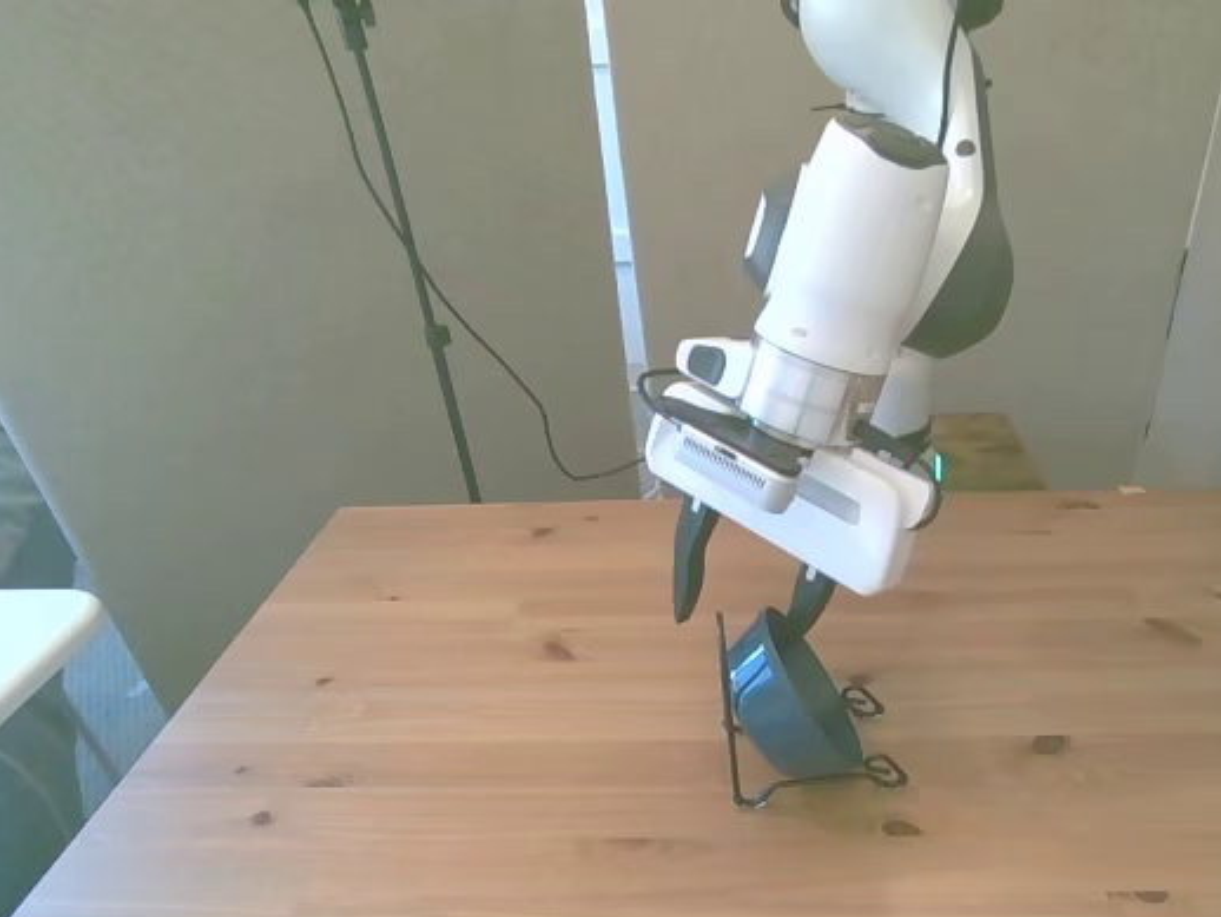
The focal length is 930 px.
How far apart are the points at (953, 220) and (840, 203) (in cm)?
13.6
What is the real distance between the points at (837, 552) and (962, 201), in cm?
26.3
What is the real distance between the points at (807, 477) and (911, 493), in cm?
6.7
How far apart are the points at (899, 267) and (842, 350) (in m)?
0.054
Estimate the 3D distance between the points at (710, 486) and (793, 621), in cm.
10.6
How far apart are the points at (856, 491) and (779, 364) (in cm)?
8.9
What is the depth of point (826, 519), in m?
0.576
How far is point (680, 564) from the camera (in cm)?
66.2
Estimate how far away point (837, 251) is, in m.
0.509
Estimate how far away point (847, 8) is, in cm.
66.4
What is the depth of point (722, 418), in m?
0.600
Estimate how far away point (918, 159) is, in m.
0.501
